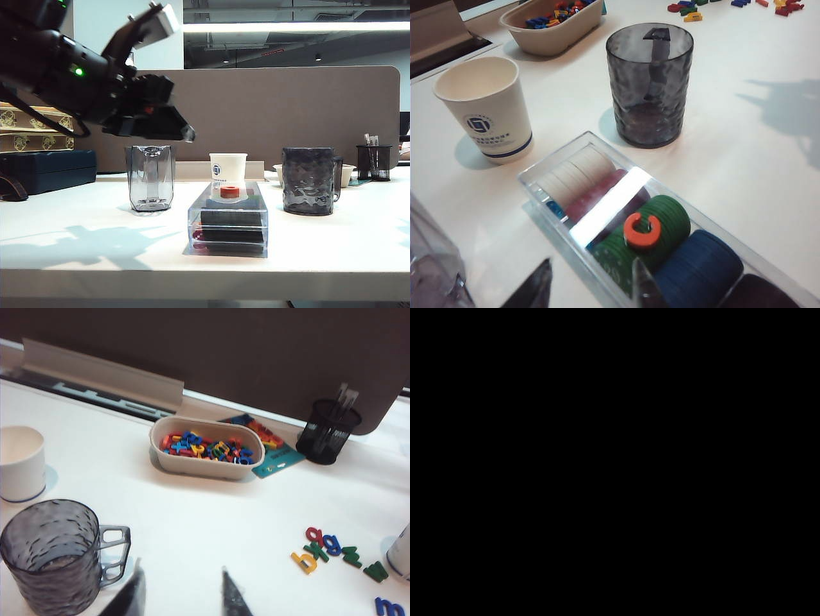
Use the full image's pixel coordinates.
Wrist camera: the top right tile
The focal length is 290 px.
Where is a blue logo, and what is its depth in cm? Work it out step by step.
Pixel: (478, 124)
Edges: (467, 124), (489, 124)
Size in pixels = 489 - 467 = 22 px
True size ≈ 1.8 cm
Distance = focal length * true size / size in pixels = 290 * 1.8 / 22 = 23.7 cm
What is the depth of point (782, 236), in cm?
22.4
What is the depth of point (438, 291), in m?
0.177
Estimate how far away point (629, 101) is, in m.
0.263
